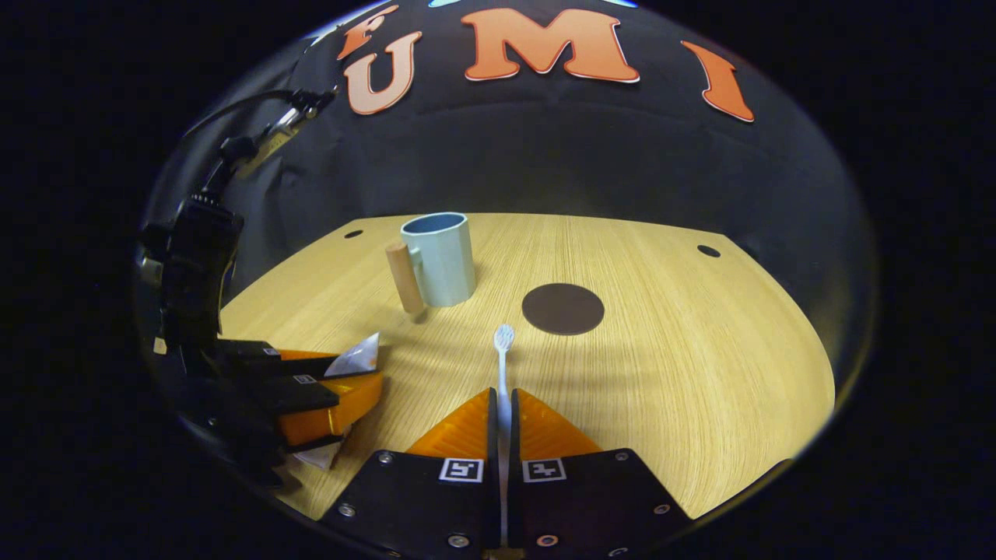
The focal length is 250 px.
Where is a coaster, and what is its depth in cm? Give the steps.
Position in the image: (563, 309)
Endpoints: (522, 309), (604, 309)
Size in the image = 604 - 522 = 82 px
Physical size: about 9.2 cm
Depth = focal length * physical size / size in the image = 250 * 9.2 / 82 = 28.0 cm
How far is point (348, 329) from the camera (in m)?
0.266
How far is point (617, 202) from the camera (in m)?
0.477
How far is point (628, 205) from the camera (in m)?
0.473
